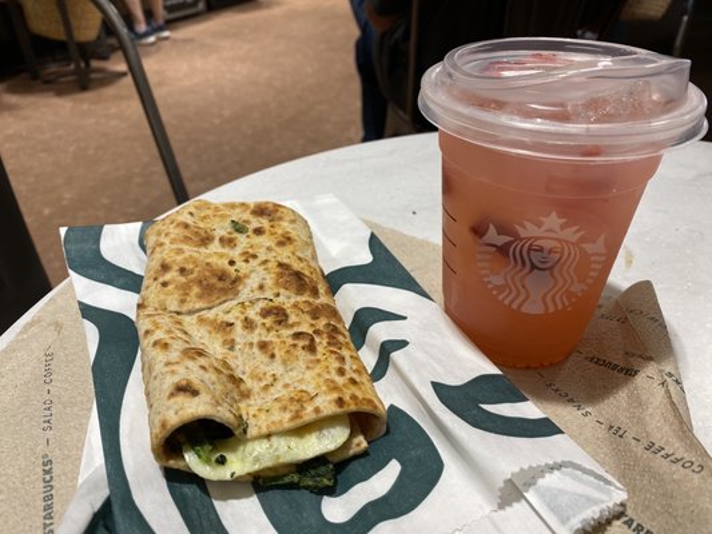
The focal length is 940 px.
Prompt: depth check: the domed plastic lid beyond pixel (353, 303)? Reply YES or NO.
Response: NO

Prompt: depth check: the strawberry lemonade beverage beyond pixel (187, 274)? Reply YES or NO.
Response: NO

Prompt: distance camera the flatbread wrap @ (246, 347)
Measure in cm.
Response: 36.0 centimeters

Prompt: What's the distance from my viewpoint to pixel (114, 445) (cm)?
Response: 33.9 centimeters

Prompt: How far is pixel (187, 274) located from the domed plastic lid @ (565, 99) (cm)?
Response: 16.5 centimeters

Prompt: What distance separates pixel (436, 90) from the camera (cm)?
Response: 35.5 centimeters

